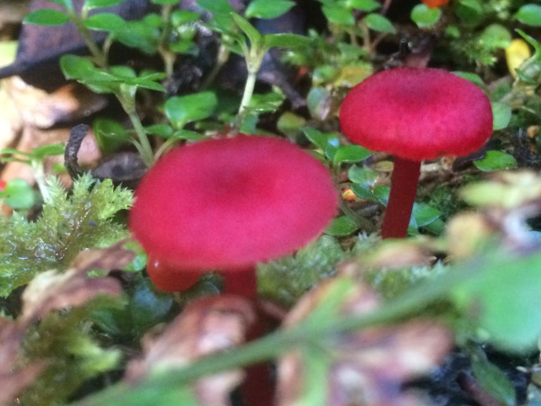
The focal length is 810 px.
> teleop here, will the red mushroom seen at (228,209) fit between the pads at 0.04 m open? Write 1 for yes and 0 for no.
1
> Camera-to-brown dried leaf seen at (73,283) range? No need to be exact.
I'd say 0.07 m.
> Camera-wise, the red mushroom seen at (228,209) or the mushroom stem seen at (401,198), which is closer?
The red mushroom is in front.
